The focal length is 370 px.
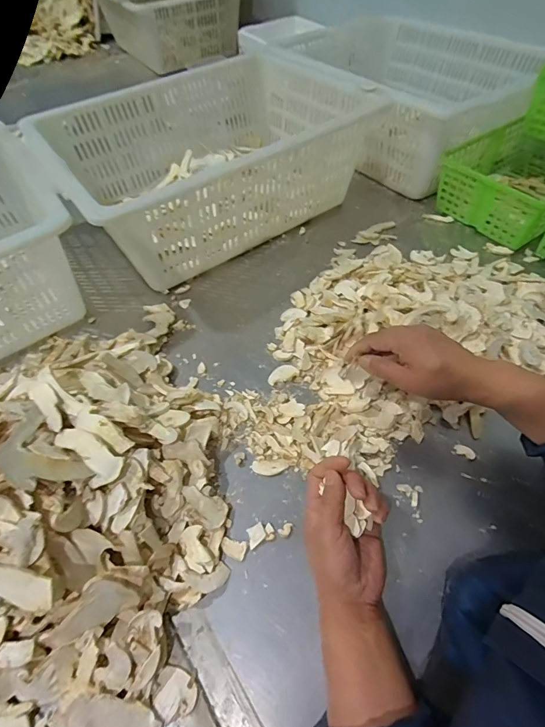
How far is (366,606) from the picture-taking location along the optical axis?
0.339 metres

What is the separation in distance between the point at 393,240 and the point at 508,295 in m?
0.226

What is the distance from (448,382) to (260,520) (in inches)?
10.08

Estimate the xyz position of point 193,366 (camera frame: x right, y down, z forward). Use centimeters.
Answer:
(-11.9, 0.4, 55.6)

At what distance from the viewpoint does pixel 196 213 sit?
0.568 meters

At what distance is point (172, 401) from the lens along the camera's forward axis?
18.58 inches

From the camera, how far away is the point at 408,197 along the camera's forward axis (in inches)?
31.01

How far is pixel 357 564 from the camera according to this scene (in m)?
0.344

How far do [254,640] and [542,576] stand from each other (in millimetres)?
266

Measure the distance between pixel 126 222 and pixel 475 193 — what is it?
0.597 m

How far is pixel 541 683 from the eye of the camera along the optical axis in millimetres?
195

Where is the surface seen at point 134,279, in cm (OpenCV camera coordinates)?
(-25.2, -15.3, 67.8)

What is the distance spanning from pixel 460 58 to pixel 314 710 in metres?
1.273

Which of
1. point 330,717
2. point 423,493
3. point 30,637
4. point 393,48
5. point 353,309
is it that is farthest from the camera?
point 393,48

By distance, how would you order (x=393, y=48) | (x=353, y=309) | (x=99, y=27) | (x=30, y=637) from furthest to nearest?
(x=99, y=27) → (x=393, y=48) → (x=353, y=309) → (x=30, y=637)

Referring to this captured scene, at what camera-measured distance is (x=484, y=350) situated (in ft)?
1.624

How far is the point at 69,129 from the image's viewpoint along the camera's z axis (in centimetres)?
70.1

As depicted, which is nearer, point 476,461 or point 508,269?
point 476,461

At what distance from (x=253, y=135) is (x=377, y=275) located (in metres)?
0.564

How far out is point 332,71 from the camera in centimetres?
72.7

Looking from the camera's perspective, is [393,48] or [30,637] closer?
[30,637]

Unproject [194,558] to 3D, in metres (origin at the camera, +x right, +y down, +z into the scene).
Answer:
(-0.083, 0.207, 0.393)
